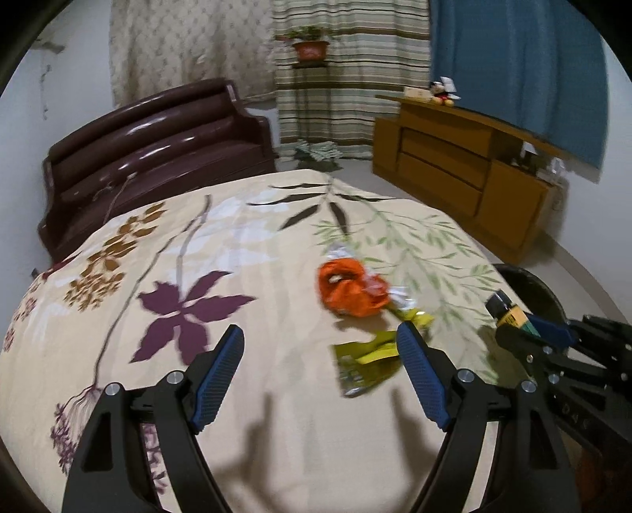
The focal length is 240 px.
Answer this for the image: the spot at pixel (391,209) closer to the camera than the floral cloth at (197,245)? Reply YES or NO. It may not be in the frame, in which case answer 'unknown'.
=> NO.
Find the distance between the crumpled orange wrapper and the camera. Answer in centimetres. Just the number. It may not be in the frame, in which case answer 'unknown'.
=> 17.3
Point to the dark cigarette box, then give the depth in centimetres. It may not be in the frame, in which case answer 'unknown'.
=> unknown
Check which of the spot at pixel (340,460) and the spot at pixel (111,276) is farther from the camera.
=> spot at pixel (111,276)
Which of these two is further from the camera: the spot at pixel (515,285), the dark brown sofa at (150,157)? It may not be in the frame, in which case answer 'unknown'.
=> dark brown sofa at (150,157)
Locate a yellow-green wrapper with one point. It may not be in the frame, in which case answer 'unknown'.
=> (365,364)
